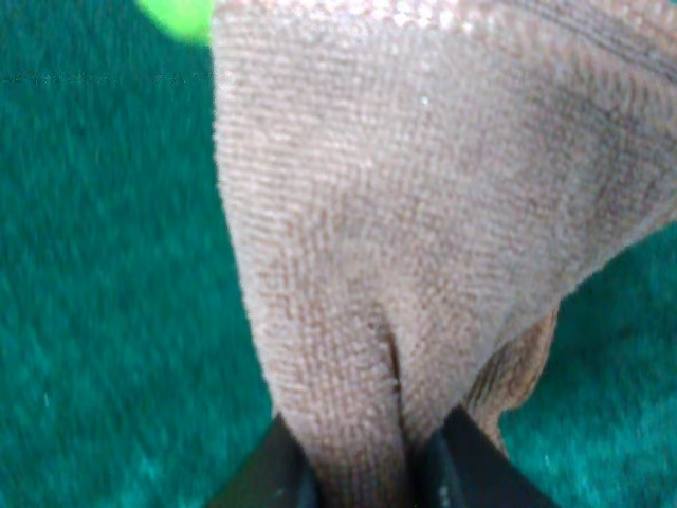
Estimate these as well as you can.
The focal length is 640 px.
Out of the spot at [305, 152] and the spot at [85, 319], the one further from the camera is the spot at [85, 319].
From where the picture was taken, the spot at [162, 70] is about 270 millimeters away.
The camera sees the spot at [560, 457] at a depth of 322 millimeters.
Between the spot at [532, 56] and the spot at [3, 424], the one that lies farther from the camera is the spot at [3, 424].
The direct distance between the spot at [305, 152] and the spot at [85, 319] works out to 240 millimeters.
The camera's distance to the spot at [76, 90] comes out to 268 millimeters.
